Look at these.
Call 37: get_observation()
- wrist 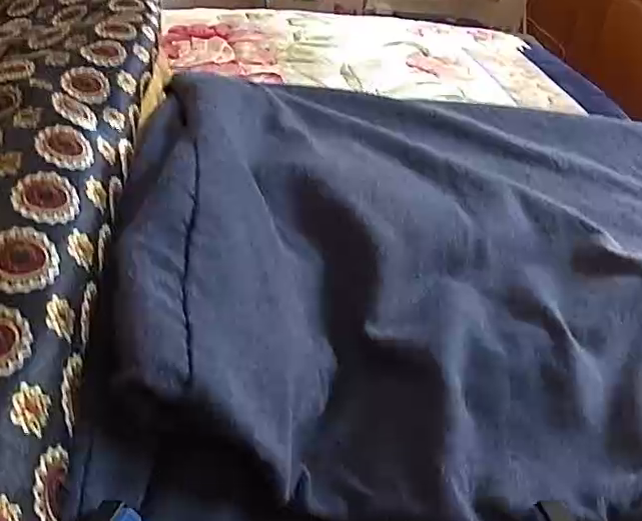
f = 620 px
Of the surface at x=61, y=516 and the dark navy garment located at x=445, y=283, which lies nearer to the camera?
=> The surface at x=61, y=516, it seems.
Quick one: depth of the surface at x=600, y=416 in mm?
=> About 161 millimeters.
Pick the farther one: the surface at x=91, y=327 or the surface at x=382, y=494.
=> The surface at x=382, y=494 is further away.
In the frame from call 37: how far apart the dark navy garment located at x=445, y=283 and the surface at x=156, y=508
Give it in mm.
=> ~108 millimeters
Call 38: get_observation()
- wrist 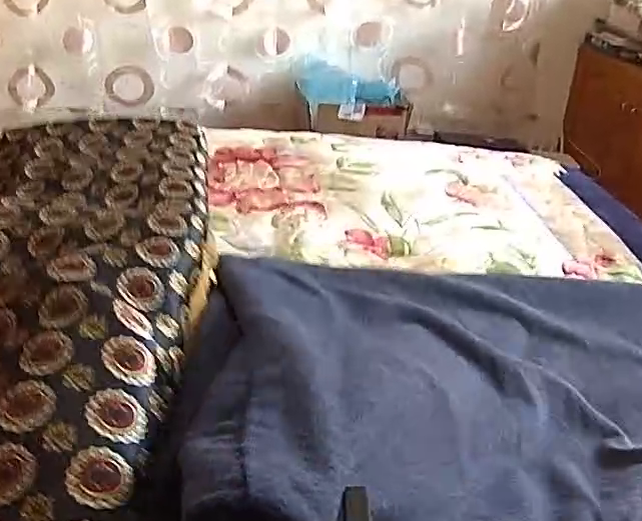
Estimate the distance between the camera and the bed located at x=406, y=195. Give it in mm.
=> Maybe 1131 millimeters.
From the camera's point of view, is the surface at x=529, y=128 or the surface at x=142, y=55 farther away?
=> I'd go with the surface at x=529, y=128.
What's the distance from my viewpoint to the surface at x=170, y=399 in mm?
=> 162 millimeters or so.
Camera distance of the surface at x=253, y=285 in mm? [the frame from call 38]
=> It's 248 millimeters away.
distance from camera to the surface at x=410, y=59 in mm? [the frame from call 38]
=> I'd estimate 1919 millimeters.
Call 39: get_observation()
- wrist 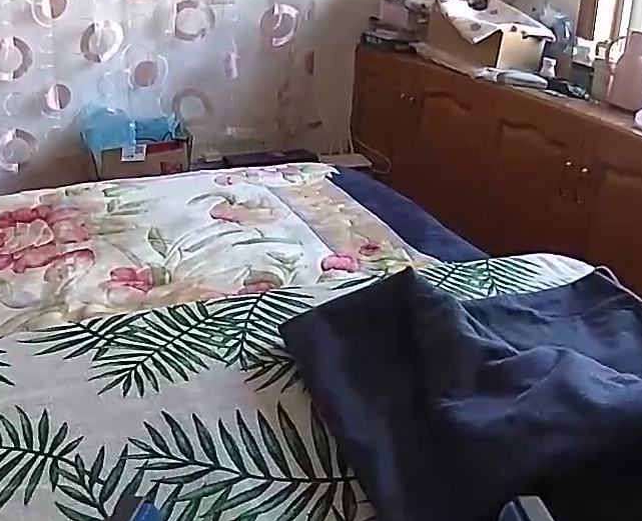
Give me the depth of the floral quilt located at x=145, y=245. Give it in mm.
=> About 1098 millimeters from the camera.
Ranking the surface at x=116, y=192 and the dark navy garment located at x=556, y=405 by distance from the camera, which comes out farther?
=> The surface at x=116, y=192 lies farther out.
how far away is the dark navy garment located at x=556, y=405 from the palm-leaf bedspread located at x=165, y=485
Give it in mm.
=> Roughly 174 millimeters.
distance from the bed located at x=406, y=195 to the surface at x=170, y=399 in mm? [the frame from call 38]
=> Looks like 1001 millimeters.
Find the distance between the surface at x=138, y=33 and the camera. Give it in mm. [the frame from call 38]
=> 1740 millimeters from the camera.
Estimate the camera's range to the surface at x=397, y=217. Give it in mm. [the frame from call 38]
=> 1046 millimeters from the camera.
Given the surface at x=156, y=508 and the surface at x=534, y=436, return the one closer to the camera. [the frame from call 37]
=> It's the surface at x=156, y=508.
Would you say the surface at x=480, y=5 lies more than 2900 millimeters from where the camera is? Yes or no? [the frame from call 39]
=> no
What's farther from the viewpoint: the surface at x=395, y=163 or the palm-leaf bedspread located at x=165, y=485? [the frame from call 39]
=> The surface at x=395, y=163 is the more distant one.
